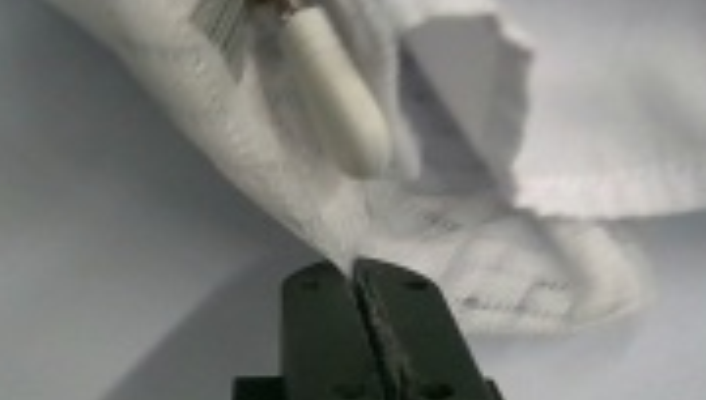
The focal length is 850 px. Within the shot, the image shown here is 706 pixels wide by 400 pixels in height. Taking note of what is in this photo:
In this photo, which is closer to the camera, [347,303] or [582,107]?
[347,303]

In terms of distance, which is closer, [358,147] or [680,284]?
[358,147]

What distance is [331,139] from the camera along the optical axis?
0.097 meters

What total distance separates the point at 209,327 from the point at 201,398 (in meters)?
0.010

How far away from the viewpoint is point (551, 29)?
0.404ft

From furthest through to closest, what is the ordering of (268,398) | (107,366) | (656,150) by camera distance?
(656,150), (107,366), (268,398)

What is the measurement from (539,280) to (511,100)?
0.094ft

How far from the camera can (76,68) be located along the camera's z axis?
0.129m

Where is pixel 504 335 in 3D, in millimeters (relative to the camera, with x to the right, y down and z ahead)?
(20, 18, 115)

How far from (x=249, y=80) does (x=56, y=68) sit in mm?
45

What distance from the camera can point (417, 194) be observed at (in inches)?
4.58

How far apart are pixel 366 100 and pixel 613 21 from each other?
0.159 feet

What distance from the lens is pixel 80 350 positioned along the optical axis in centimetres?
10.9

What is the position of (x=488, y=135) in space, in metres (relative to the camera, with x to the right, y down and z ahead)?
(0.016, -0.008, 0.106)

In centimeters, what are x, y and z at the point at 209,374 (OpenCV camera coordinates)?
(-2.0, 2.4, 11.3)

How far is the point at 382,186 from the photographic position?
0.114 meters

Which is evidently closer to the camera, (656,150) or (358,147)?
(358,147)

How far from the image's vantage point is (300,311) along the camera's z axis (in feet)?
0.292

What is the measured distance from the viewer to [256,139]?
3.80 inches

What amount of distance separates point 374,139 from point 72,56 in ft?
0.191

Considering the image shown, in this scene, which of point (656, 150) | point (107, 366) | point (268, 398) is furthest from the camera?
point (656, 150)

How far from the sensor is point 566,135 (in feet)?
0.410

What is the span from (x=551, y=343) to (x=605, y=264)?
0.013 metres
